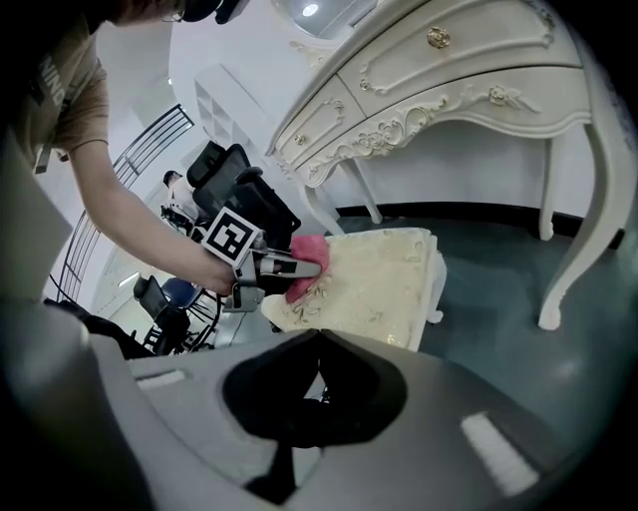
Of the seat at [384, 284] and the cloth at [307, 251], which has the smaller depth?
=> That would be the seat.
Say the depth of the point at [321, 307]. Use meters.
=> It's about 0.231 m away.
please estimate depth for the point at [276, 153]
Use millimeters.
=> About 550 mm.
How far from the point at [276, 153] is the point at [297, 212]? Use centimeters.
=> Roughly 76.7 cm in a straight line.
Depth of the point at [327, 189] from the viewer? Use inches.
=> Somewhere near 51.8 in.
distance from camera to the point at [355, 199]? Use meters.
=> I'd estimate 1.159 m.
